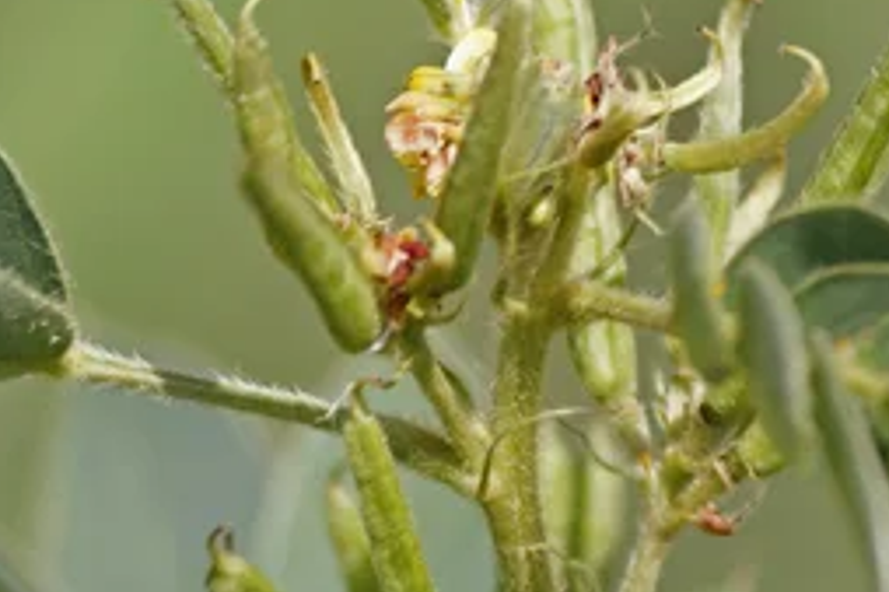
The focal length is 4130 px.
Give an estimate of the distance between the surface at (x=866, y=299) and the green stem @ (x=260, y=404).
0.027m.
What depth does the camera see the green stem @ (x=260, y=404) at?
0.168m.
What distance separates the surface at (x=173, y=488) from the camera?
0.243m.
How far into the scene is the surface at (x=866, y=299), counting from the camera?
0.154m.
